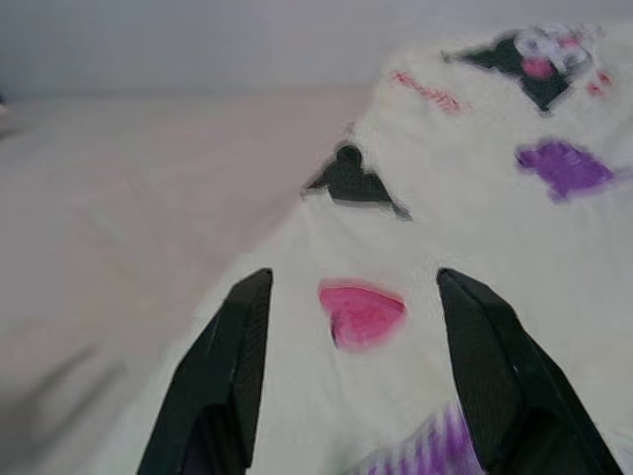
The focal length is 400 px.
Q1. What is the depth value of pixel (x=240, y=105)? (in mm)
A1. 879 mm.

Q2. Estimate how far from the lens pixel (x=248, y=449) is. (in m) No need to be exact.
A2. The camera is 0.08 m from pixel (x=248, y=449).

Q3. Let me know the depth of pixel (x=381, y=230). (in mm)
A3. 379 mm or so.

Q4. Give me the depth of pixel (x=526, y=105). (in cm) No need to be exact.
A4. The camera is 54 cm from pixel (x=526, y=105).

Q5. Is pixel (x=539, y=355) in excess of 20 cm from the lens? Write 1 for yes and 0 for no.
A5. 0

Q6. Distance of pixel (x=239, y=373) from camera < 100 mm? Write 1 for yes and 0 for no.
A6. 1

